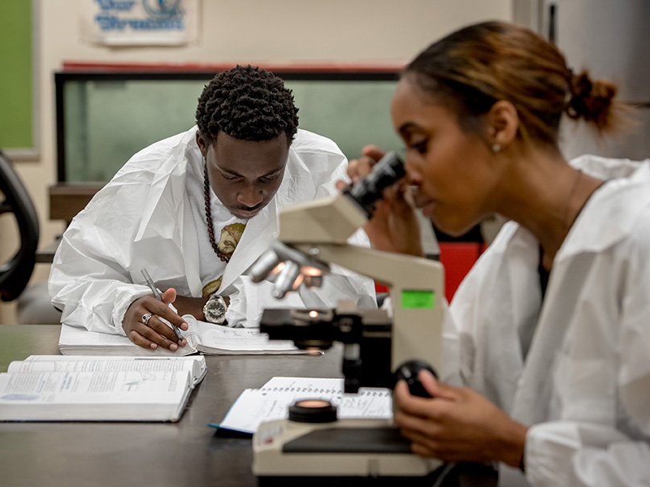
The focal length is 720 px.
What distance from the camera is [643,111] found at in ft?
9.74

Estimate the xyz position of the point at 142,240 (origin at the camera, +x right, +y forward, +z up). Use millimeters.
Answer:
(-461, 1822, 7)

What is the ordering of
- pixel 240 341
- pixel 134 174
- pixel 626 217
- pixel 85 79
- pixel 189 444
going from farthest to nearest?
1. pixel 85 79
2. pixel 134 174
3. pixel 240 341
4. pixel 189 444
5. pixel 626 217

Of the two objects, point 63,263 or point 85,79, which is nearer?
point 63,263

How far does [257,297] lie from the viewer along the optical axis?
1732mm

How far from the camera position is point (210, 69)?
11.9 ft

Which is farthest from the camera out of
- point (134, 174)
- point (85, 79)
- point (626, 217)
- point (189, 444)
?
point (85, 79)

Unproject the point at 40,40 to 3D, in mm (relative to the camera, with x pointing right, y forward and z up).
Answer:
(-1601, 4055, 1140)

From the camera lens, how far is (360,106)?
11.7 ft

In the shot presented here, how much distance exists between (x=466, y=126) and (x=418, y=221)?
221 mm

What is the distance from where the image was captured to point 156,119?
3626 mm

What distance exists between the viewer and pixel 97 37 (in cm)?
404

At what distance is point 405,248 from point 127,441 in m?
0.52

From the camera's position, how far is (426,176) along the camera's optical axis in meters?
1.01

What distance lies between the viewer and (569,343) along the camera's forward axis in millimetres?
930

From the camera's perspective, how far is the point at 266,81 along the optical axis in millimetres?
1776

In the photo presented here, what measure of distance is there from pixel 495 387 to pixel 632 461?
0.33 m

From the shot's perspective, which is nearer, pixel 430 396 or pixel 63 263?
pixel 430 396

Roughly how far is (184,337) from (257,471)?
0.67m

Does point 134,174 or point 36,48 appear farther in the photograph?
point 36,48

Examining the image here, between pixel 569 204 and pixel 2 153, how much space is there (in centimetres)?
276

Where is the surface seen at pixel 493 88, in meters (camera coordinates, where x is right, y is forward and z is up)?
(0.23, 0.98, 0.21)

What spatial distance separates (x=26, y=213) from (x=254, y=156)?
1.73 meters
